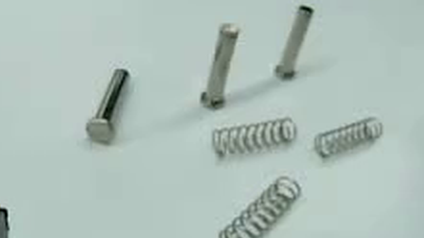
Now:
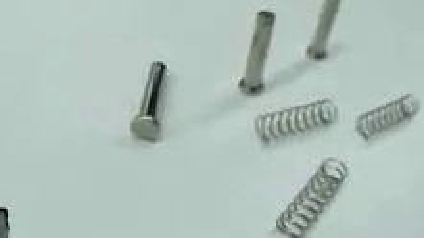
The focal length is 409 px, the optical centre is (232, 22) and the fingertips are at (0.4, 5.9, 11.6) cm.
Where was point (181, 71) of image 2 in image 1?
[142, 79]
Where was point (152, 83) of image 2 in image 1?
[112, 88]
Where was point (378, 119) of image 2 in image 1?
[339, 140]
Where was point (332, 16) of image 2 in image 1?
[302, 36]
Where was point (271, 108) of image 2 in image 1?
[229, 123]
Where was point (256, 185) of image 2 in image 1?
[206, 197]
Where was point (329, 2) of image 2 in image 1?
[298, 22]
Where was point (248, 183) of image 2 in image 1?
[197, 194]
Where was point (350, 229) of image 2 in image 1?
out of view
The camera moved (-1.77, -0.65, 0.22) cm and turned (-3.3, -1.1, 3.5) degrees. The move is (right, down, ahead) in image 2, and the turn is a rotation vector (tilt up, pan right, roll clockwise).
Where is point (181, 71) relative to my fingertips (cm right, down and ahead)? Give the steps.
In image 1: (142, 79)
Lens distortion: too large to triangulate
Estimated depth ≈ 28.1 cm
Right of the camera = (x - centre x) × depth / focal length = (181 - 232) × 28.1 / 409 = -3.5 cm
Down from the camera = (y - centre y) × depth / focal length = (71 - 22) × 28.1 / 409 = 3.4 cm
From the fingertips = (right, down, depth) - fingertips = (-3.5, 3.4, 28.1) - (0.4, 5.9, 11.6) = (-3.9, -2.5, 16.5) cm
Between the fingers? no
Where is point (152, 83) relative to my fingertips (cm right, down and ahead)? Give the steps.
In image 1: (112, 88)
Lens distortion: too large to triangulate
Estimated depth ≈ 24.9 cm
Right of the camera = (x - centre x) × depth / focal length = (152 - 232) × 24.9 / 409 = -4.9 cm
Down from the camera = (y - centre y) × depth / focal length = (83 - 22) × 24.9 / 409 = 3.7 cm
From the fingertips = (right, down, depth) - fingertips = (-4.9, 3.7, 24.9) - (0.4, 5.9, 11.6) = (-5.3, -2.2, 13.3) cm
Between the fingers? no
